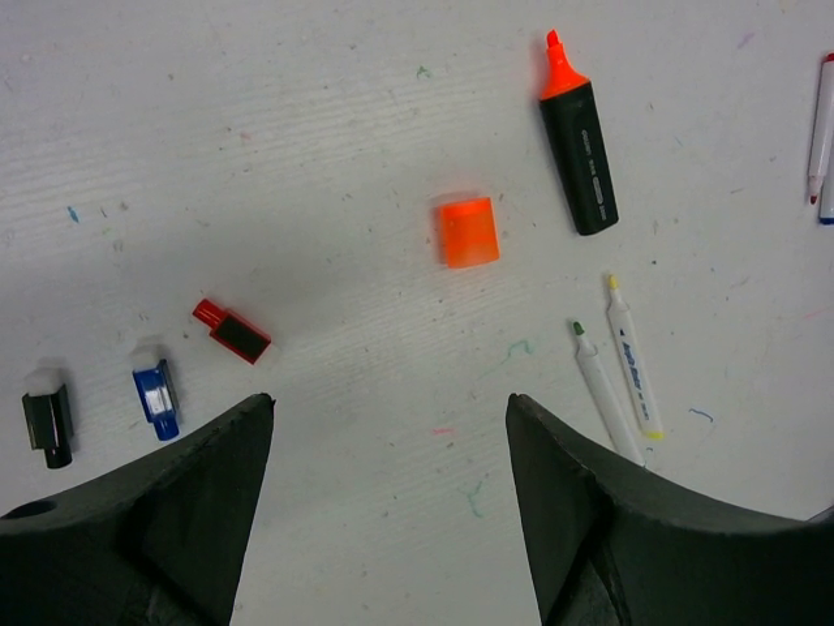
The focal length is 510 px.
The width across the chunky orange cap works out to 25 millimeters.
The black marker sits 248 millimeters from the camera.
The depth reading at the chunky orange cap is 238 millimeters.
